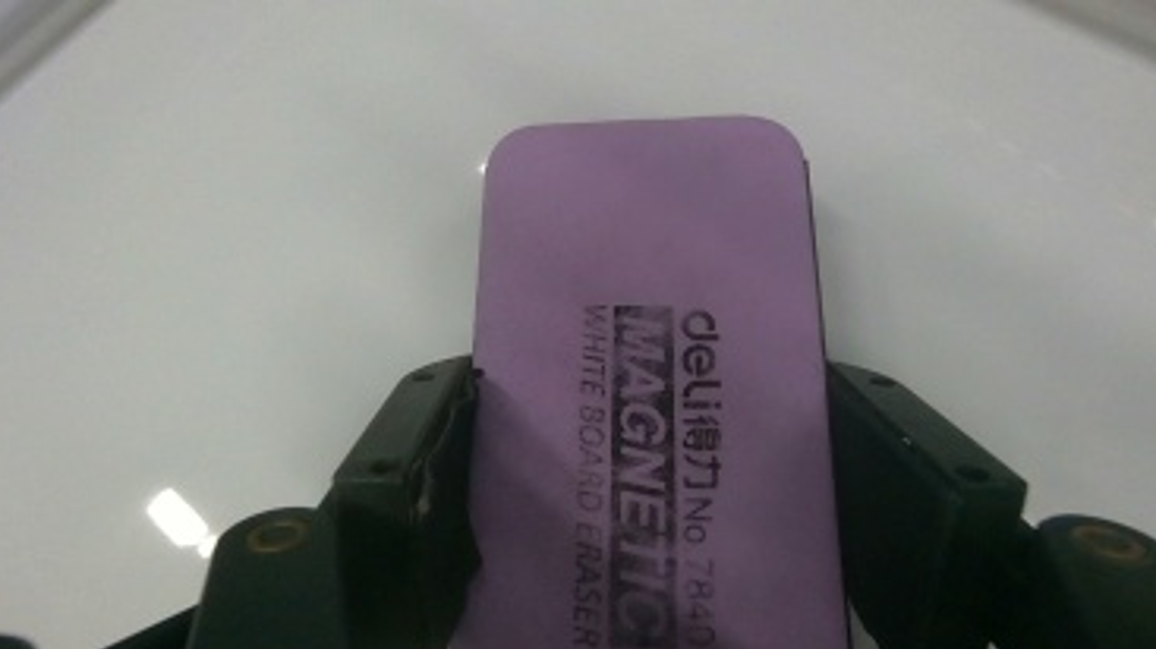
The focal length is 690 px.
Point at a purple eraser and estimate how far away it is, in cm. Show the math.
Pixel: (653, 641)
Edge pixels: (477, 436), (826, 436)
Apparent span = 826 - 477 = 349 px
Physical span ≈ 4.3 cm
Distance from the camera = focal length * physical span / apparent span = 690 * 4.3 / 349 = 8.5 cm
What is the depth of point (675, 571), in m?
0.079
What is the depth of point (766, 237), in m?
0.089
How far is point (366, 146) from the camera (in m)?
0.149
